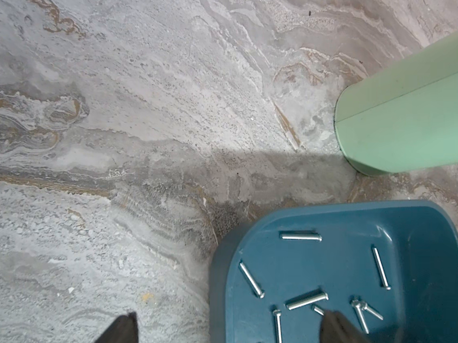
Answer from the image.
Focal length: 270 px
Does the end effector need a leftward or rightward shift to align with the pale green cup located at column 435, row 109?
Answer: Right.
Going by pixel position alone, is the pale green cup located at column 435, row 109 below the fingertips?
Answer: No.
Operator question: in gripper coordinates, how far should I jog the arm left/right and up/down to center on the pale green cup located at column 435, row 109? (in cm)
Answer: 15.6 cm right, 3.3 cm up.
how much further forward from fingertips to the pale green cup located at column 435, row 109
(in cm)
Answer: 13.9 cm.
